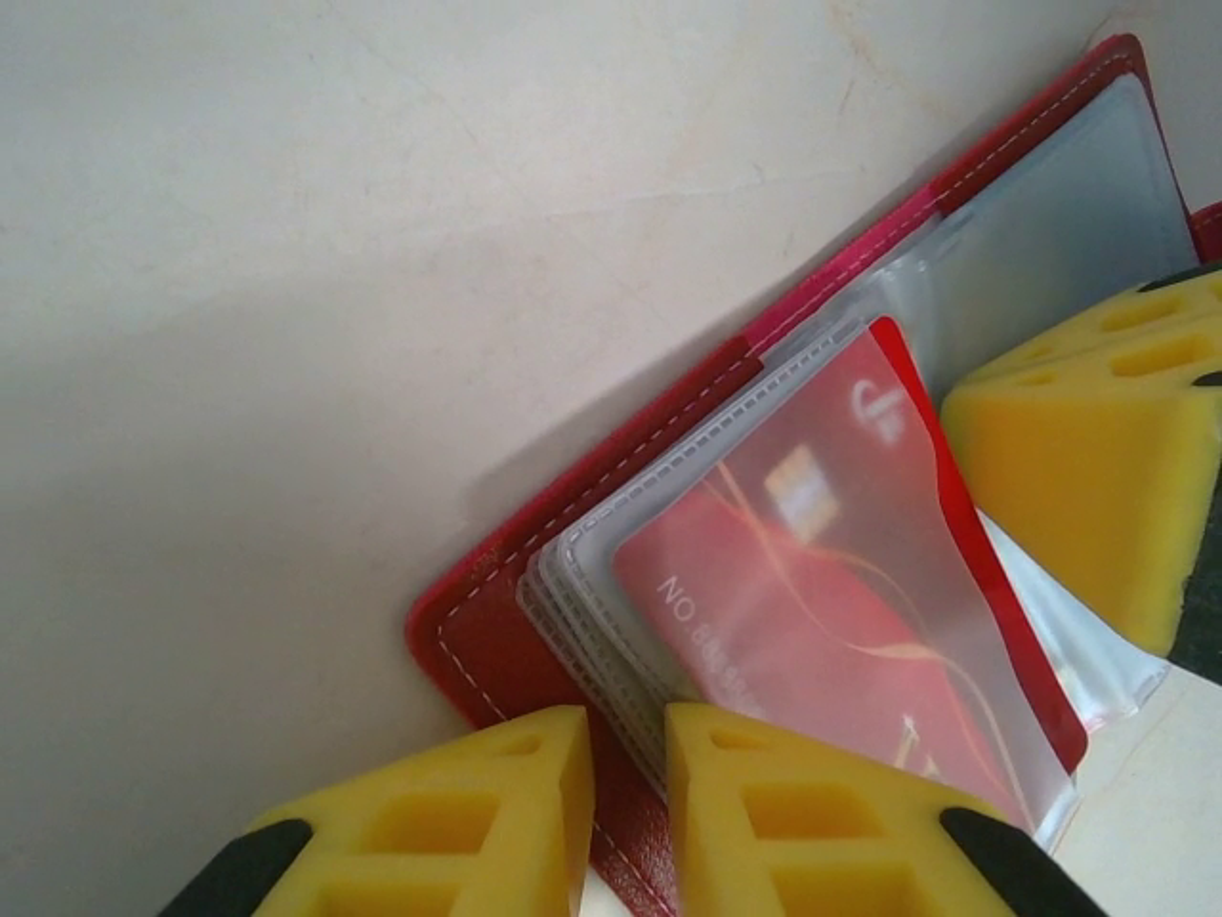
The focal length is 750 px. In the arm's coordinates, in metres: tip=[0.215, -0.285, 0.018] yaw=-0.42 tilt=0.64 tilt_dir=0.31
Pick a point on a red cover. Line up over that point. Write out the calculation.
Red cover: at (472, 640)
Spot straight below the gripper: (624, 736)
Gap right in the image: about -0.018 m
Gap up in the image: about 0.014 m
Image right, in the arm's axes = (cos(yaw), sin(yaw)) = (cos(-0.42), sin(-0.42)) = (0.913, -0.408)
Image up, in the arm's axes = (-sin(yaw), cos(yaw)) = (0.408, 0.913)
Move = gap right * image right + gap up * image up = -0.018 * (0.913, -0.408) + 0.014 * (0.408, 0.913) = (-0.011, 0.020) m
Target = tip + move = (0.215, -0.285) + (-0.011, 0.020) = (0.204, -0.265) m
Length of the move = sqrt((-0.011)^2 + 0.020^2) = 0.023 m
Lined up already (within 0.02 m)? 0.023 >= 0.02, so no
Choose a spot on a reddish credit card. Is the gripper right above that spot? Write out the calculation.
Reddish credit card: at (804, 581)
Spot straight below the gripper: (624, 736)
Gap right in the image: about 0.023 m
Gap up in the image: about 0.018 m
Image right, in the arm's axes = (cos(yaw), sin(yaw)) = (cos(-0.42), sin(-0.42)) = (0.913, -0.408)
Image up, in the arm's axes = (-sin(yaw), cos(yaw)) = (0.408, 0.913)
Move = gap right * image right + gap up * image up = 0.023 * (0.913, -0.408) + 0.018 * (0.408, 0.913) = (0.028, 0.007) m
Target = tip + move = (0.215, -0.285) + (0.028, 0.007) = (0.243, -0.278) m
Length of the move = sqrt(0.028^2 + 0.007^2) = 0.029 m
Lined up (within 0.02 m)? 0.029 >= 0.02, so no
